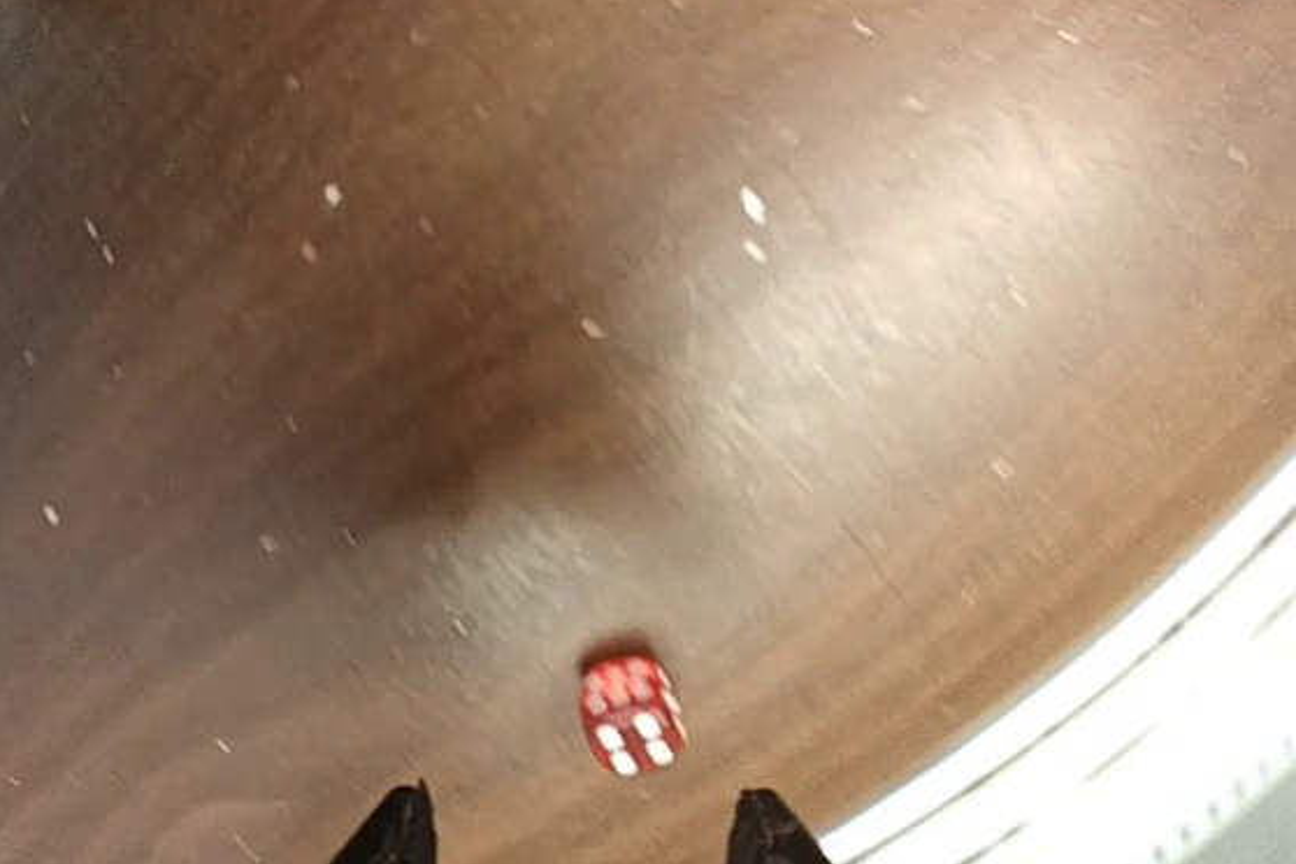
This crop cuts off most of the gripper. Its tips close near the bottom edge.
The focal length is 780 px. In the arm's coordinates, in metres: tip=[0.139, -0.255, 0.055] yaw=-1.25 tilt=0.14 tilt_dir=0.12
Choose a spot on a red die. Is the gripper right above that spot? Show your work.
Red die: at (628, 702)
Where the gripper would land: (573, 631)
Error right in the image ≈ 0.009 m
Error up in the image ≈ -0.010 m
Image right, in the arm's axes = (cos(yaw), sin(yaw)) = (cos(-1.25), sin(-1.25)) = (0.315, -0.949)
Image up, in the arm's axes = (-sin(yaw), cos(yaw)) = (0.949, 0.315)
Move = error right × image right + error up × image up = 0.009 × (0.315, -0.949) + (-0.010) × (0.949, 0.315) = (-0.007, -0.012) m
New position = tip + move = (0.139, -0.255) + (-0.007, -0.012) = (0.132, -0.267) m
Distance to move = √((-0.007)² + (-0.012)²) = 0.014 m
Lined up (within 0.02 m)? 0.014 < 0.02, so yes
